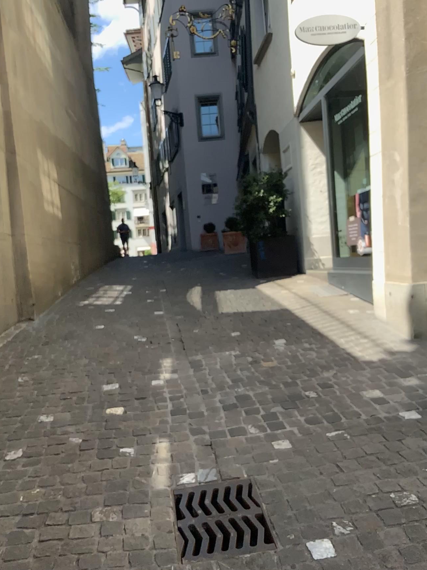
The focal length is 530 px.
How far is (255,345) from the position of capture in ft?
14.6

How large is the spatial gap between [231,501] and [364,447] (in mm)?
760

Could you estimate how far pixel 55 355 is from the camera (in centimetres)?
447

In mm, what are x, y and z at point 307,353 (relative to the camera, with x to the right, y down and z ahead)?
(735, 532, 4129)

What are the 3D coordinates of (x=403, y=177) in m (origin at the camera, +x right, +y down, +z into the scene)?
(1.54, -0.87, 4.24)

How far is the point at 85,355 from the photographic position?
175 inches

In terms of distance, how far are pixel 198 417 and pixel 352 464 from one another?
100cm

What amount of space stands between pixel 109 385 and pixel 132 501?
1.47 meters

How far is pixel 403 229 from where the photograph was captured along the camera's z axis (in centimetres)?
425

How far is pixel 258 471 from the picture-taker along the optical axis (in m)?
2.54

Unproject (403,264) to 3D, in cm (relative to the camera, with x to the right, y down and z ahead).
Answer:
(155, -17, 429)

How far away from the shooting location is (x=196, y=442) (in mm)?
2875

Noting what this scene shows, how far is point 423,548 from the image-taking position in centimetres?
193

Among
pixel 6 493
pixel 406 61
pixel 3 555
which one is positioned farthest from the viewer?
pixel 406 61

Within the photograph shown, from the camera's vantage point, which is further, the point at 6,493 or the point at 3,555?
the point at 6,493

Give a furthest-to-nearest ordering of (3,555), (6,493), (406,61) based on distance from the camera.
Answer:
(406,61) → (6,493) → (3,555)

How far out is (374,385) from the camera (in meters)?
3.41

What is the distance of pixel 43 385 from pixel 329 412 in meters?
2.02

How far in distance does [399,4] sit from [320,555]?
413cm

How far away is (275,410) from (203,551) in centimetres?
124

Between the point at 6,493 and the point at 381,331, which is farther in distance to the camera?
the point at 381,331

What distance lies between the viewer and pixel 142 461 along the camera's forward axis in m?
2.69
